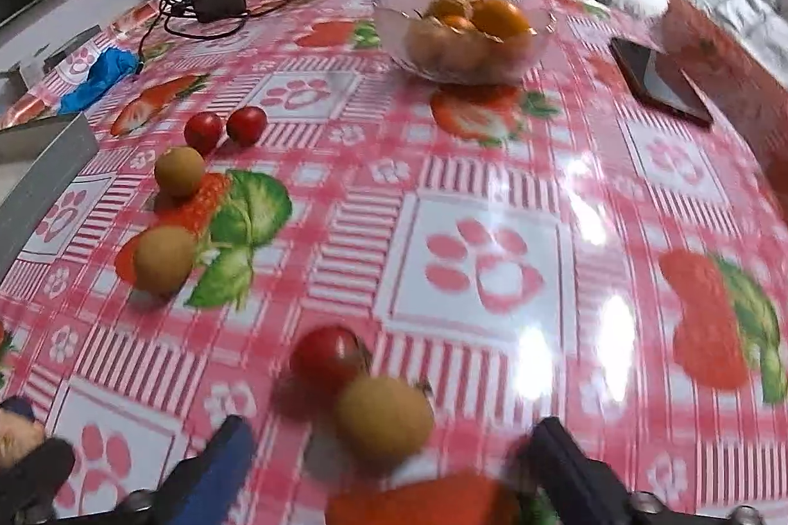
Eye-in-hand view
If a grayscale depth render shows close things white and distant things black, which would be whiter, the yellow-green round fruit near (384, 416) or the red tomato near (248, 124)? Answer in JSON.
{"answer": "the yellow-green round fruit"}
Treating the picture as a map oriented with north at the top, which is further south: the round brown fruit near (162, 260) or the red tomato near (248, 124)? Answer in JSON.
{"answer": "the round brown fruit"}
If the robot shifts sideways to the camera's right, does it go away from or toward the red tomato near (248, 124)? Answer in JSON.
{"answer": "away from"}
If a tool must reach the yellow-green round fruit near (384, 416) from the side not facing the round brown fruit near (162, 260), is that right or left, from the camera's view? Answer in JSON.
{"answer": "right"}
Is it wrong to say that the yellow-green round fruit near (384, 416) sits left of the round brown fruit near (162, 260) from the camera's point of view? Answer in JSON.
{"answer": "yes"}
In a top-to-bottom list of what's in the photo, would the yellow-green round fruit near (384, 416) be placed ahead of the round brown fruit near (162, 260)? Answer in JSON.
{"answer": "no"}
